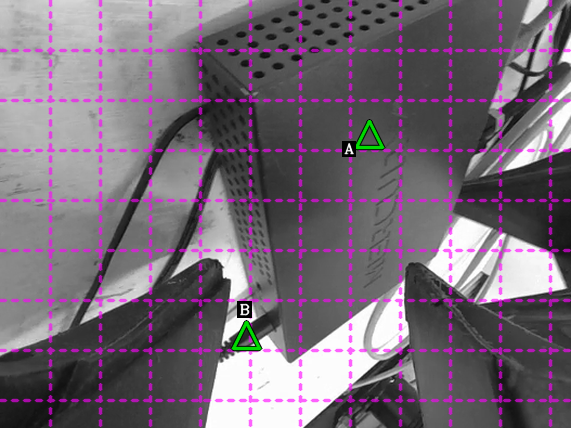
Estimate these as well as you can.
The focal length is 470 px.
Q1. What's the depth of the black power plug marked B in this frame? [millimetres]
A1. approximately 197 mm

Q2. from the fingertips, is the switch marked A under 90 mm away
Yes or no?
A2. yes

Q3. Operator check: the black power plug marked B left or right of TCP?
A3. left

